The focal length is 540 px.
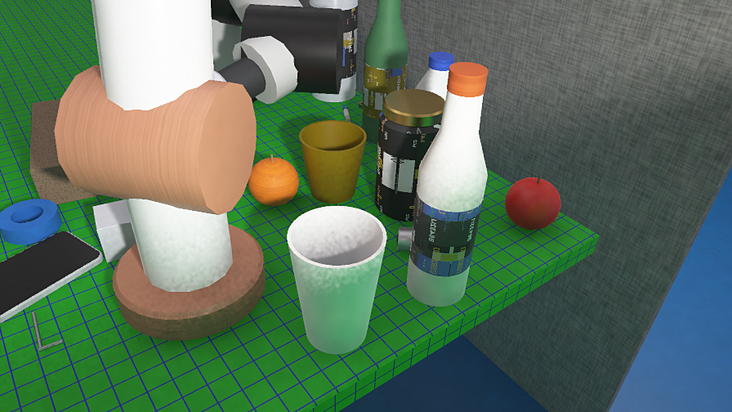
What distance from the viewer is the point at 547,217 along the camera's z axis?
604mm

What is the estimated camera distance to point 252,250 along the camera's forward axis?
0.534 metres

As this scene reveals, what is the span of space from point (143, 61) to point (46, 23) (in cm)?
101.7

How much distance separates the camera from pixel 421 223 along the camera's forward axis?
487 mm

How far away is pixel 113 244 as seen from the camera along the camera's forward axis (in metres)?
0.555

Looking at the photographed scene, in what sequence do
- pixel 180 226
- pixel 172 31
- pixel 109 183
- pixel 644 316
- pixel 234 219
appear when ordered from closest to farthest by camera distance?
pixel 172 31 → pixel 109 183 → pixel 180 226 → pixel 234 219 → pixel 644 316

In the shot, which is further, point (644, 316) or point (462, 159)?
point (644, 316)

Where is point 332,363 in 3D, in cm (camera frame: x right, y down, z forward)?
(-2.9, 13.7, 47.0)

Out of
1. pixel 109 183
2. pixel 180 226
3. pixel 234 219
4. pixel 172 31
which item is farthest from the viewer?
pixel 234 219

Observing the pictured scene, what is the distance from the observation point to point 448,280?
0.510 m

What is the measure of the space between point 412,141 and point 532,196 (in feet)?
0.496

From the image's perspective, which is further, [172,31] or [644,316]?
[644,316]

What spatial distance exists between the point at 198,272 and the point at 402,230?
21.8 cm

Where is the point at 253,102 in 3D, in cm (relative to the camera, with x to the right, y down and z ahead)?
(-18.6, -17.1, 89.1)

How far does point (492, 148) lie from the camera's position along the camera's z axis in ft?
3.765

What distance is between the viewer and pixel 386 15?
0.697 metres

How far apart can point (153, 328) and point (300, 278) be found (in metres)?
0.149

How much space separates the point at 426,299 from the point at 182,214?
24.2 cm

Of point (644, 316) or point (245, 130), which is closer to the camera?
point (245, 130)

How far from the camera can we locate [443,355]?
1.403m

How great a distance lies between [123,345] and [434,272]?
0.286m

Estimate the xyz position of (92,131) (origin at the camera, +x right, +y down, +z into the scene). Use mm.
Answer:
(-199, -54, 393)

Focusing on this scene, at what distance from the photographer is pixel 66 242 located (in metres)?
0.575
